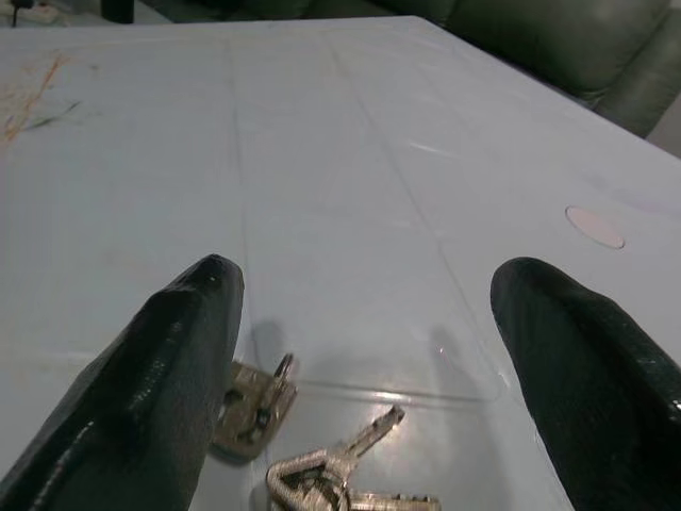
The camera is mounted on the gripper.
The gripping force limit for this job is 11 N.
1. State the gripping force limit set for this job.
11 N
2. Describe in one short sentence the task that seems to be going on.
The gripper seems to be reaching for small metal items, including keys, on a pale surface.
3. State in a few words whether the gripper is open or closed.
The gripper is open.
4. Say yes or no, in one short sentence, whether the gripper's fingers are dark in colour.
Yes, the gripper's fingers are dark in colour.
5. How far is the keys located at x=319, y=468 from me, looking through this camera? Answer in mm.
132 mm
6. What's the depth to the spot at pixel x=199, y=424? Answer in mm.
73 mm
7. Let me know the depth of the spot at pixel x=356, y=169. Answer in mm.
279 mm
8. Order the spot at pixel x=331, y=310 and the spot at pixel x=254, y=168 by distance to the camera: which is closest?
the spot at pixel x=331, y=310
